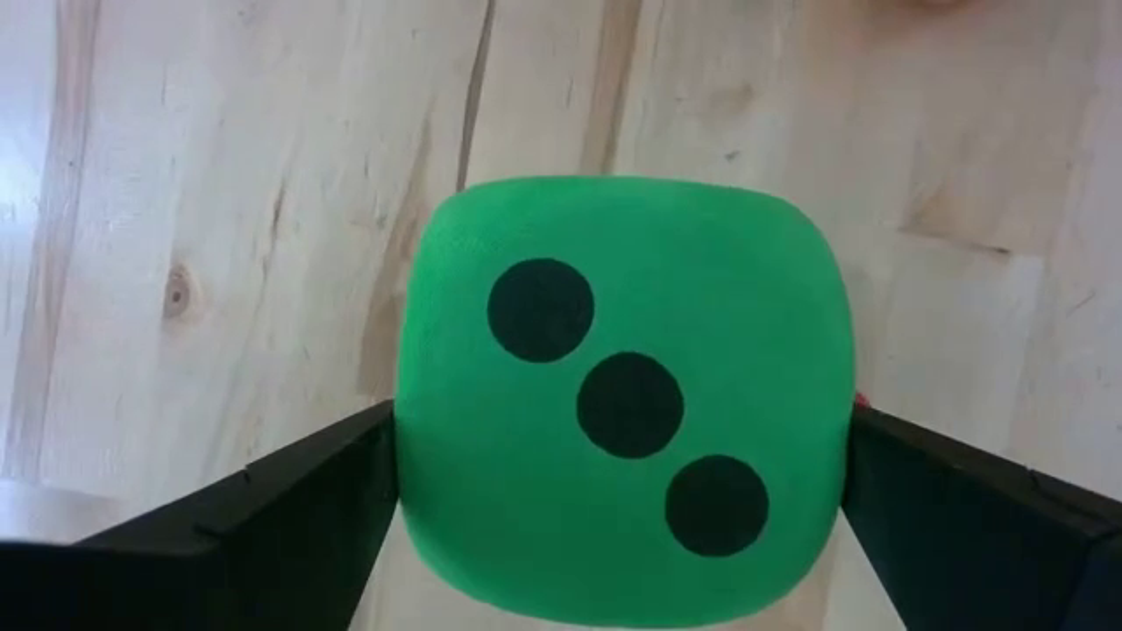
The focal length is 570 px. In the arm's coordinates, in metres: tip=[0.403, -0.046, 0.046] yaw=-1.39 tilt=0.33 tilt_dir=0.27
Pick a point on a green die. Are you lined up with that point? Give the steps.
Green die: pixel (623, 404)
Going straight down, the gripper lands at: (618, 419)
Gap right in the image ~ 0.000 m
Gap up in the image ~ 0.006 m
Image right, in the arm's axes = (cos(yaw), sin(yaw)) = (cos(-1.39), sin(-1.39)) = (0.180, -0.984)
Image up, in the arm's axes = (-sin(yaw), cos(yaw)) = (0.984, 0.180)
Move = gap right * image right + gap up * image up = 0.000 * (0.180, -0.984) + 0.006 * (0.984, 0.180) = (0.006, 0.001) m
Target = tip + move = (0.403, -0.046) + (0.006, 0.001) = (0.409, -0.045) m
Distance to move = sqrt(0.006**2 + 0.001**2) = 0.006 m
Lined up (within 0.02 m)? 0.006 < 0.02, so yes
